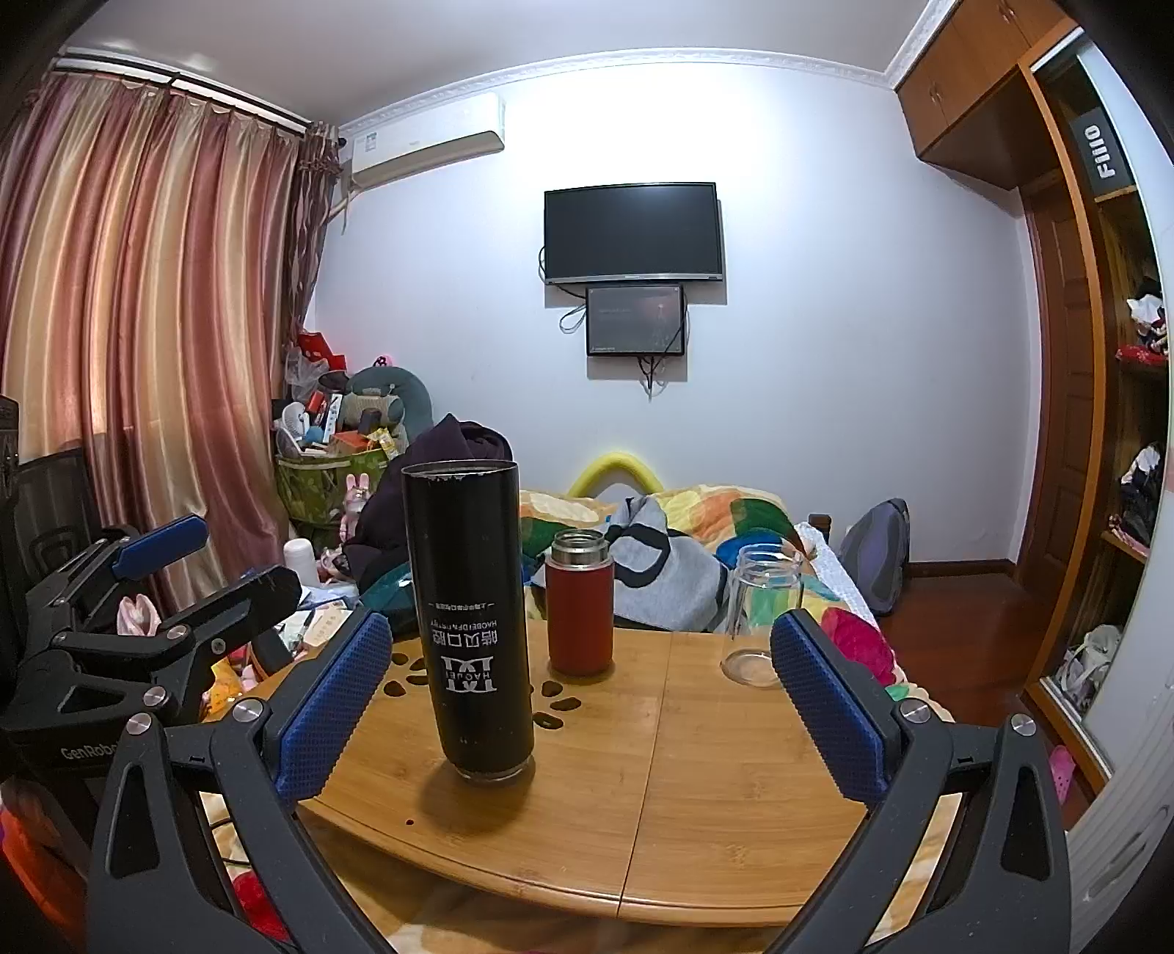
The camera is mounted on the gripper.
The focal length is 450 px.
How wide does the red bottle measure? A rough figure will do.
Answer:
6 cm.
Checking: how far is the tall black cup from my camera right now? A rough figure will do.
Answer:
21 cm.
Can you tell how far the red bottle is from the camera? A rough figure will do.
Answer:
37 cm.
